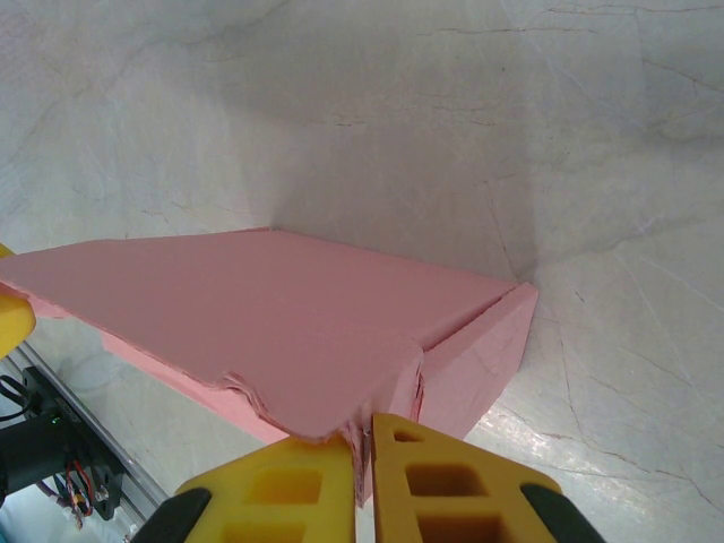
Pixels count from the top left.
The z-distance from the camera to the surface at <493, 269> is 193 millimeters.
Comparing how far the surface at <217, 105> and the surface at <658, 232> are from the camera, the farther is the surface at <217, 105>.
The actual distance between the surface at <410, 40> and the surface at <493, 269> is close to 111 millimeters.
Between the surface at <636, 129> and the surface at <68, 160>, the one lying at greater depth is the surface at <68, 160>.
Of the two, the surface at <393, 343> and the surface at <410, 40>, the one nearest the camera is the surface at <393, 343>.
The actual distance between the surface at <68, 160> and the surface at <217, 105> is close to 211 millimeters.
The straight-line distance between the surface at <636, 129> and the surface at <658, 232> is 38 millimeters.
